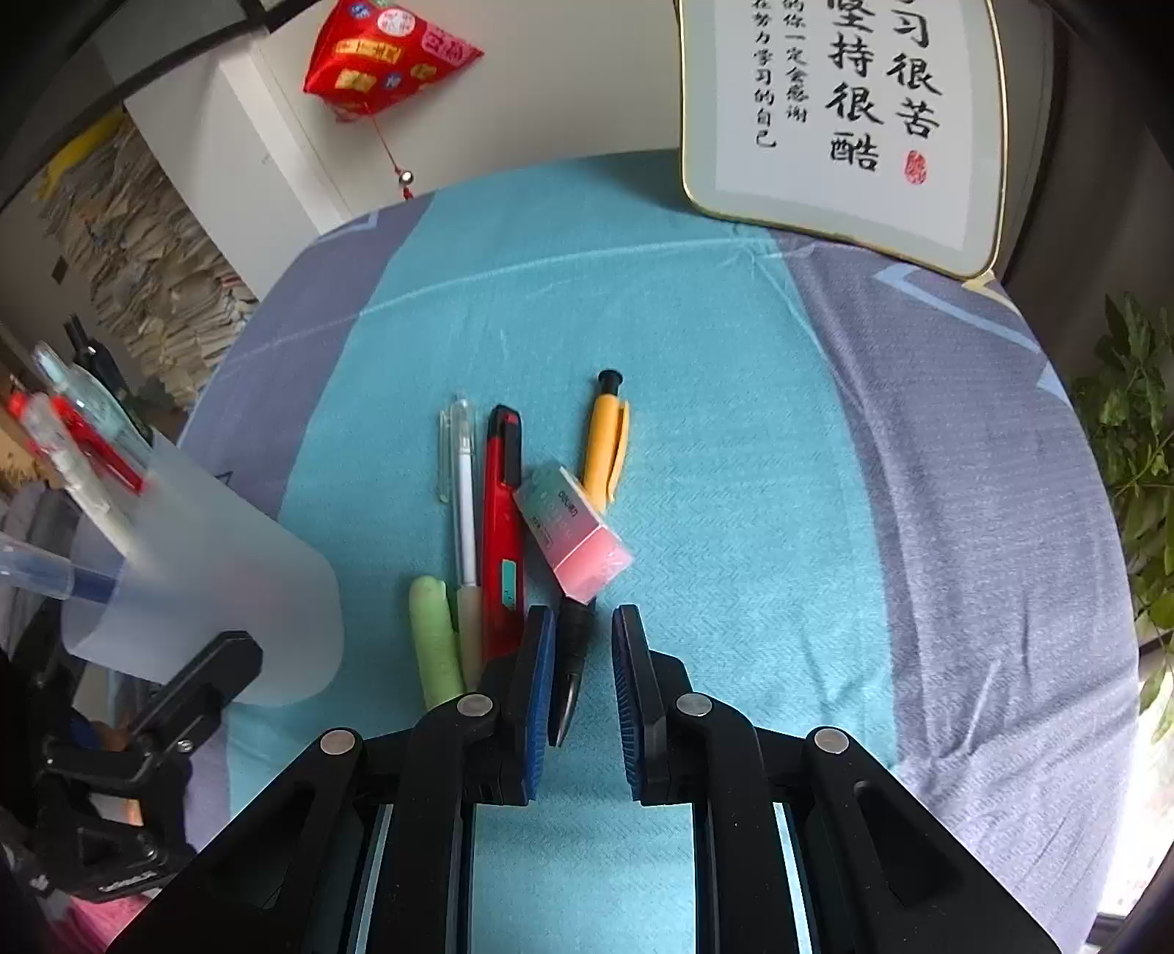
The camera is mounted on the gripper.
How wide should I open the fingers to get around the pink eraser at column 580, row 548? 20mm
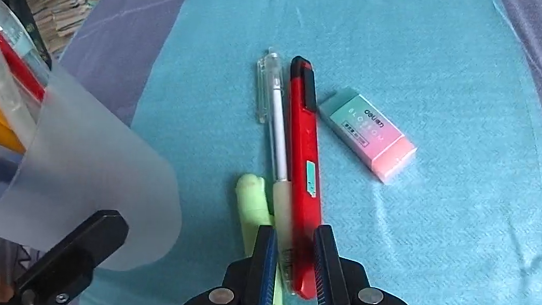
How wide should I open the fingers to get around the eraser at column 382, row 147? 21mm
